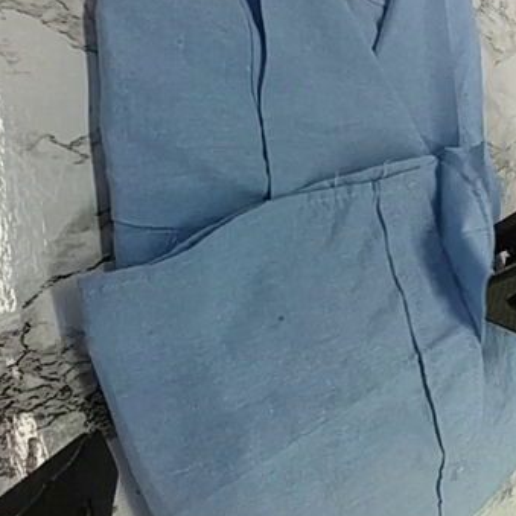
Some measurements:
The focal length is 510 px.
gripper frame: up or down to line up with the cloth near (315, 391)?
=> down
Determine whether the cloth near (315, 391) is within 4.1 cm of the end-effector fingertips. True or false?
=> false
